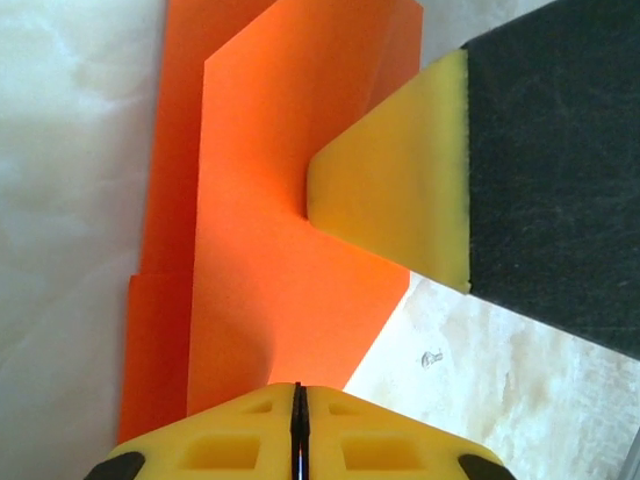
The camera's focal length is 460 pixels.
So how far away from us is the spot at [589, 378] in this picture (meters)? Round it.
0.32 m
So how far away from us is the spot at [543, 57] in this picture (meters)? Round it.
0.06 m
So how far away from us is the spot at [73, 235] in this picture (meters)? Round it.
0.08 m
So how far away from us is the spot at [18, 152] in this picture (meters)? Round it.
0.07 m
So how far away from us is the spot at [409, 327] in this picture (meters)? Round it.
0.16 m
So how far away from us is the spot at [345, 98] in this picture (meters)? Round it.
0.11 m
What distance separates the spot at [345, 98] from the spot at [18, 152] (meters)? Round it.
0.07 m
